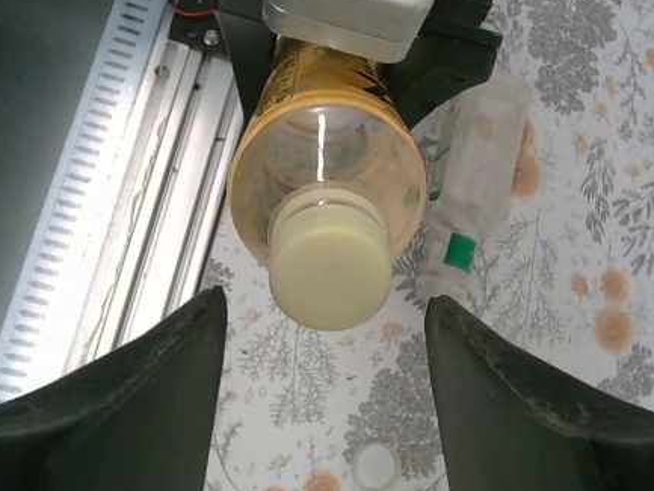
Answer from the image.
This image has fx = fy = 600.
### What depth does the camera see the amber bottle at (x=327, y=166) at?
167 millimetres

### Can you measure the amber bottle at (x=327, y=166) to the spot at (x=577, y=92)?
505 millimetres

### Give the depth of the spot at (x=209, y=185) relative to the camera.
492 millimetres

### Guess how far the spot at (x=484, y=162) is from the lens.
550 millimetres

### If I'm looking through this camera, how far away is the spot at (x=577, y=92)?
586 millimetres

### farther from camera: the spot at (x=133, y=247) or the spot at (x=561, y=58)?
the spot at (x=561, y=58)

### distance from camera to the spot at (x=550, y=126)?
574 millimetres

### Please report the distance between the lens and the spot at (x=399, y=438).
501 millimetres

